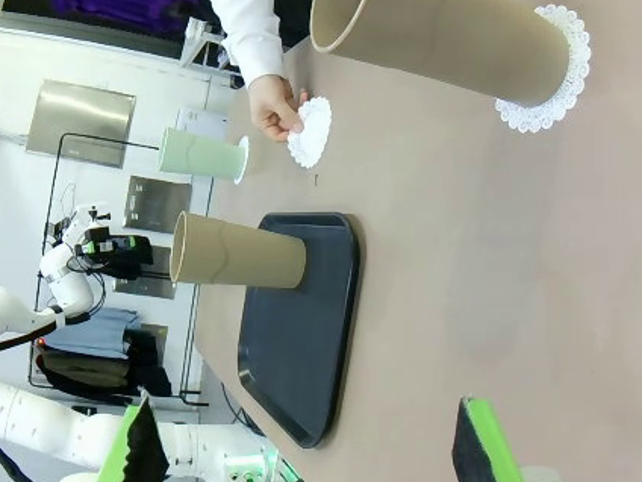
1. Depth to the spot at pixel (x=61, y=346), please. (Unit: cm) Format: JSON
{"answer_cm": 394.0}
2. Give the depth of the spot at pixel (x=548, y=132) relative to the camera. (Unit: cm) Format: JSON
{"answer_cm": 34.5}
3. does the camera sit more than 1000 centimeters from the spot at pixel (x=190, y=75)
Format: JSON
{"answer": false}
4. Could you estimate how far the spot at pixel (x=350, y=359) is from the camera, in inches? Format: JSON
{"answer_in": 21.8}
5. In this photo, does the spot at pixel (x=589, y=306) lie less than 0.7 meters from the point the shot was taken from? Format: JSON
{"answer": true}
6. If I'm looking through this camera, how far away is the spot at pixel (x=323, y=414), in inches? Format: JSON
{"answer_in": 22.0}
